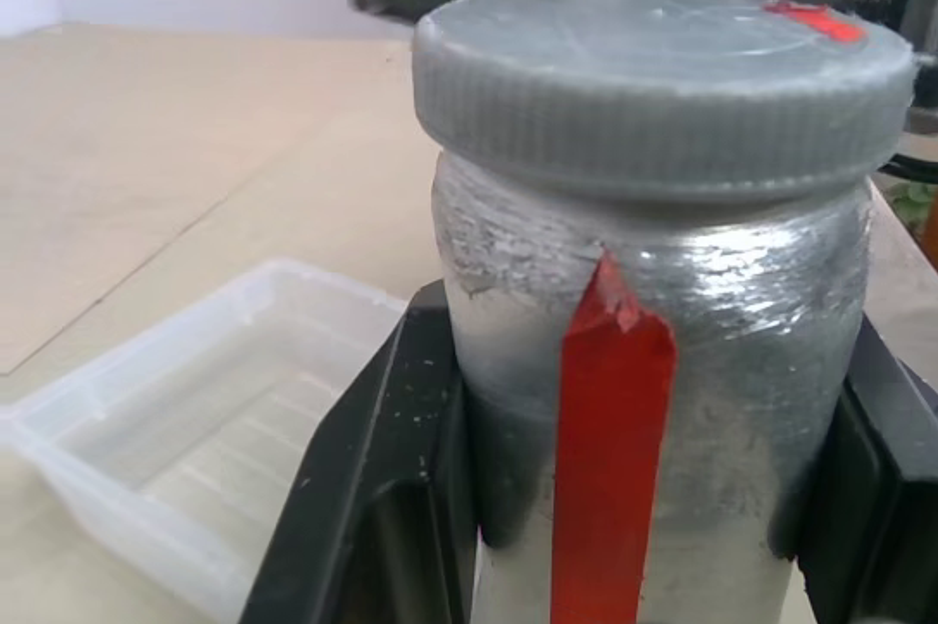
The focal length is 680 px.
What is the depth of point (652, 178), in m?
0.053
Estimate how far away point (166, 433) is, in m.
0.246
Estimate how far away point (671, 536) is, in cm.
6.7
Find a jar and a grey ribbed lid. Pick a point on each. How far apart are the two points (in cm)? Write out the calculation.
Jar: pixel (695, 137), depth ≈ 5.2 cm
Grey ribbed lid: pixel (657, 93), depth ≈ 5.2 cm
Offset across the image ≈ 0.4 cm
Depth offset = 5.2 − 5.2 = 0.0 cm
Distance = √(offset across the image² + depth offset²) = √(0.4² + 0.0²) = 0.4 cm
